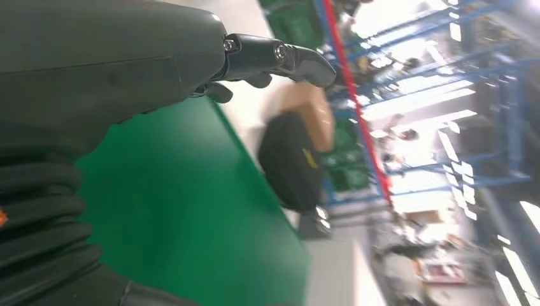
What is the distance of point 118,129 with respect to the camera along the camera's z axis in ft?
1.30
